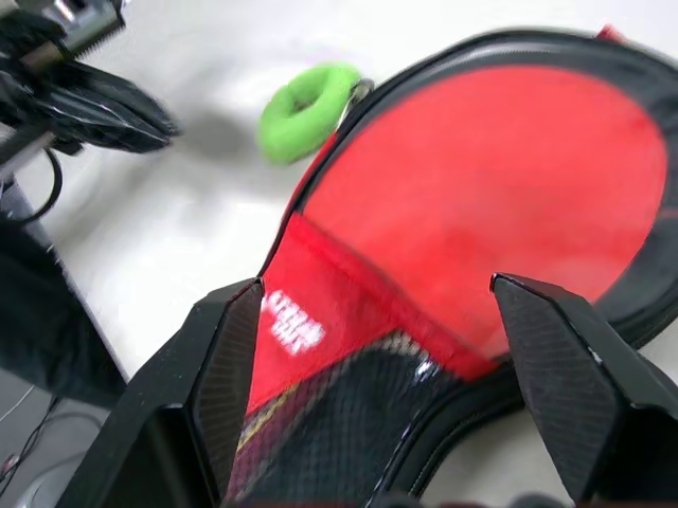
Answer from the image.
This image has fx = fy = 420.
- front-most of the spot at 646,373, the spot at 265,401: the spot at 646,373
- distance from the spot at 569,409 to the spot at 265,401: 0.113 m
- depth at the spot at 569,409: 0.071 m
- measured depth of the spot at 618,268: 0.124 m
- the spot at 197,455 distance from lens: 0.062 m
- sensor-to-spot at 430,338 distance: 0.145 m
